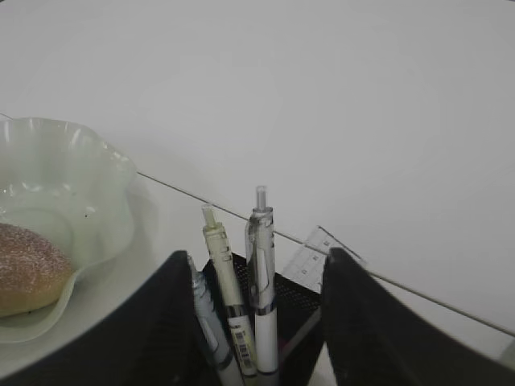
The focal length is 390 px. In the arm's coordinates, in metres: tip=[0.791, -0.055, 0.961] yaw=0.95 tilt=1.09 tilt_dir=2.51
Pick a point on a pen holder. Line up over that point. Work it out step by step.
Pen holder: pixel (299, 326)
Where the gripper would land: (248, 350)
Gap right in the image ~ 0.028 m
Gap up in the image ~ 0.013 m
Image right, in the arm's axes = (cos(yaw), sin(yaw)) = (cos(0.95), sin(0.95)) = (0.582, 0.813)
Image up, in the arm's axes = (-sin(yaw), cos(yaw)) = (-0.813, 0.582)
Move = gap right * image right + gap up * image up = 0.028 * (0.582, 0.813) + 0.013 * (-0.813, 0.582) = (0.006, 0.030) m
Goal = tip + move = (0.791, -0.055) + (0.006, 0.030) = (0.797, -0.025) m
Length of the move = sqrt(0.006**2 + 0.030**2) = 0.031 m
Lined up already (within 0.02 m)? 0.031 >= 0.02, so no
